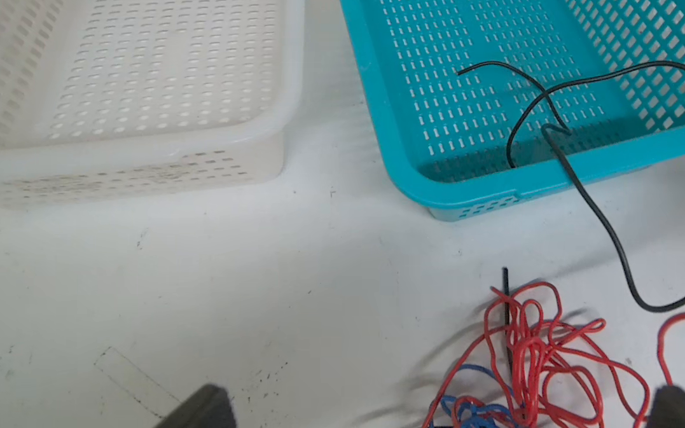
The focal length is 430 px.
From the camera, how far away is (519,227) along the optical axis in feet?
1.00

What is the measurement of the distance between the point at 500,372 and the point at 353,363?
0.310 feet

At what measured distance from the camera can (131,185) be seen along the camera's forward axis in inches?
12.88

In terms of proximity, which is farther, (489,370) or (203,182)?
(203,182)

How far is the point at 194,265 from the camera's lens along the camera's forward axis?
33.2 cm

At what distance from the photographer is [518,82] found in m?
0.36

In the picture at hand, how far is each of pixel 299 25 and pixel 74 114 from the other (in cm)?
22.8

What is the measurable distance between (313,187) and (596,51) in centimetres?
28.4

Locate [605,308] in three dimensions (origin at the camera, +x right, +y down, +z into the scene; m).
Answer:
(0.183, 0.063, 0.270)

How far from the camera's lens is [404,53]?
0.39 metres

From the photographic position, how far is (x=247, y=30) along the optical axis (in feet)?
1.39

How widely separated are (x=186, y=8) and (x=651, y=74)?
0.43 m

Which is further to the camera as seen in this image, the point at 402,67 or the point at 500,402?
the point at 402,67

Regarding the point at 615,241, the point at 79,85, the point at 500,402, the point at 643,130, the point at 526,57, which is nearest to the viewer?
the point at 500,402

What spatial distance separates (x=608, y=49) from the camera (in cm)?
33.4

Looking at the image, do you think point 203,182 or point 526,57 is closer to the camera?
point 203,182

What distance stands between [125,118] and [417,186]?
0.28 m

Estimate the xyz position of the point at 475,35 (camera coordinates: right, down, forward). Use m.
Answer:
(0.131, -0.165, 0.389)

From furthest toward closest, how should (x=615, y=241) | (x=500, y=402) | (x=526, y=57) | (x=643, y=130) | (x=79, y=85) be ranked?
(x=79, y=85), (x=526, y=57), (x=643, y=130), (x=615, y=241), (x=500, y=402)

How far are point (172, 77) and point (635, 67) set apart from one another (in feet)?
1.31

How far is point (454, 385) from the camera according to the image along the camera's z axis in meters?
0.27

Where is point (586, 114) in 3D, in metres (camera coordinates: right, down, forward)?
(0.215, -0.082, 0.333)

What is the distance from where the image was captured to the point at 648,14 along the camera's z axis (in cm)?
28.8
